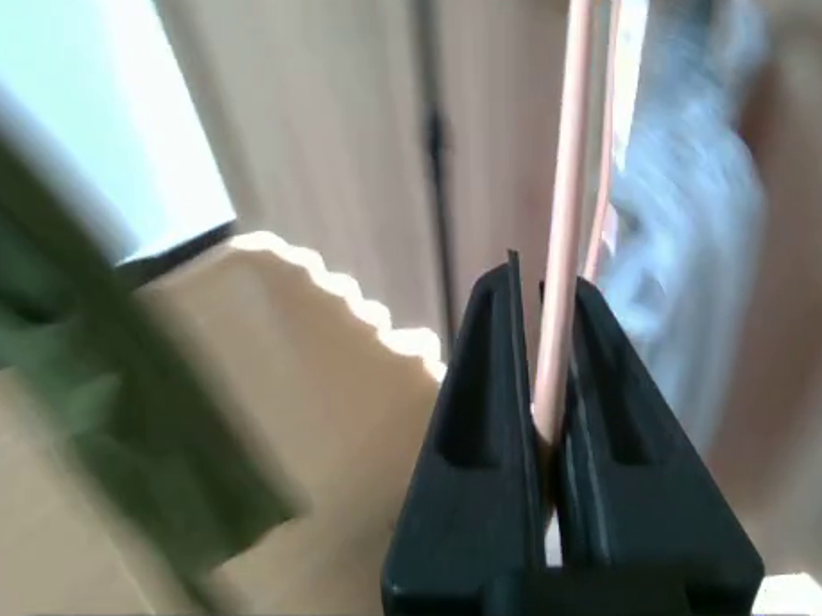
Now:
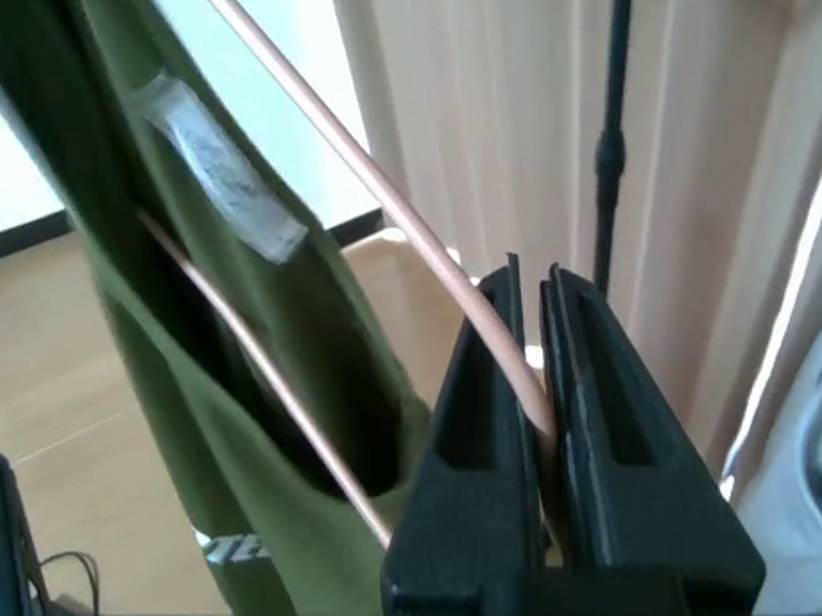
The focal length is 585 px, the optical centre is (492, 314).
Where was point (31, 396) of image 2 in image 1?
out of view
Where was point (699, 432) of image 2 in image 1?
hidden
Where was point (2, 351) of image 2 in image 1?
out of view
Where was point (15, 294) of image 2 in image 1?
out of view
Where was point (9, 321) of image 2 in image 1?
out of view
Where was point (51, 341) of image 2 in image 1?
out of view
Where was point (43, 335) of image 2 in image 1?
out of view
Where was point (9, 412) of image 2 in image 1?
out of view
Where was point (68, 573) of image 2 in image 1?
out of view
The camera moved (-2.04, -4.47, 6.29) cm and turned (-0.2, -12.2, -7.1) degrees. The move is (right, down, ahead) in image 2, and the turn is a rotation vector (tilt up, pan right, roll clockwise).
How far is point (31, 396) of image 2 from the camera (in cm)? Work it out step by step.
Match in image 1: out of view, so can't triangulate
Estimated depth ≈ 159.2 cm
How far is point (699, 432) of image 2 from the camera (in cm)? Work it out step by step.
Match in image 1: hidden, so can't triangulate
Estimated depth ≈ 101.4 cm
